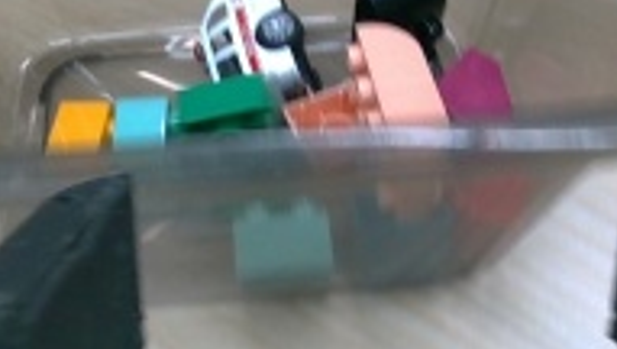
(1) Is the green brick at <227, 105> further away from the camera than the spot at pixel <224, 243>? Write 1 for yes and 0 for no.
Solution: 1
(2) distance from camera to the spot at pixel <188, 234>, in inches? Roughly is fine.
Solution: 8 inches.
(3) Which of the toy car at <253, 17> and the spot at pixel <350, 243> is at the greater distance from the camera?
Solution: The more distant is the toy car at <253, 17>.
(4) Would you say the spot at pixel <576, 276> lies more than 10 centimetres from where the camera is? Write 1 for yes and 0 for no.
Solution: 1
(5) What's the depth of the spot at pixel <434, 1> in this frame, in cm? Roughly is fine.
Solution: The camera is 27 centimetres from the spot at pixel <434, 1>.
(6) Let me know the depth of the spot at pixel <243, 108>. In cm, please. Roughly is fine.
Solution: Somewhere near 24 centimetres.
